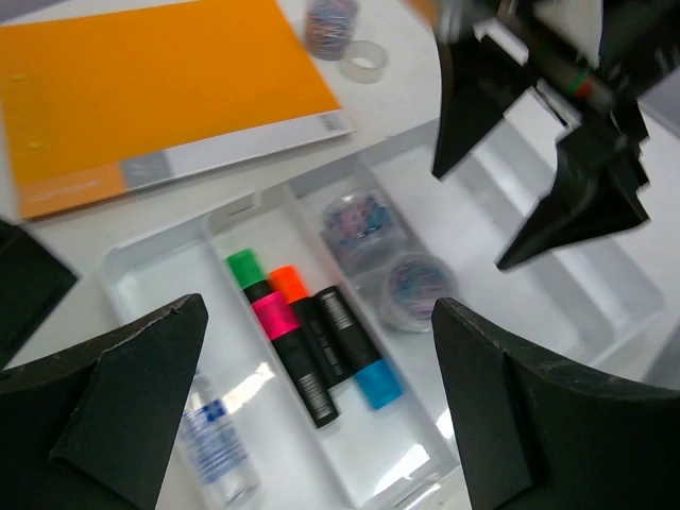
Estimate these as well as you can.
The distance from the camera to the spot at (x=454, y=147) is 28.2 cm.
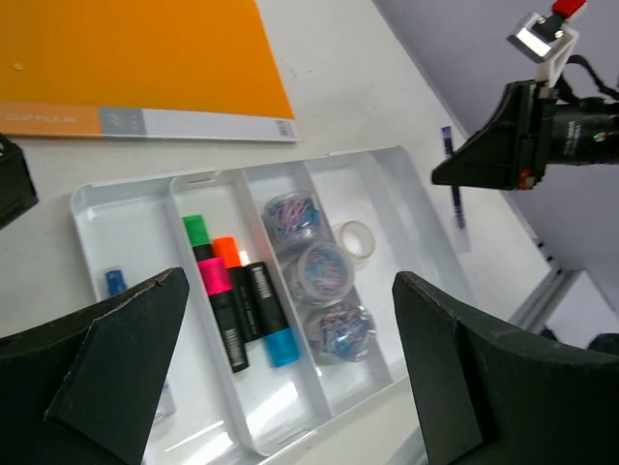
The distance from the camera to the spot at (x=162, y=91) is 42.0 cm.
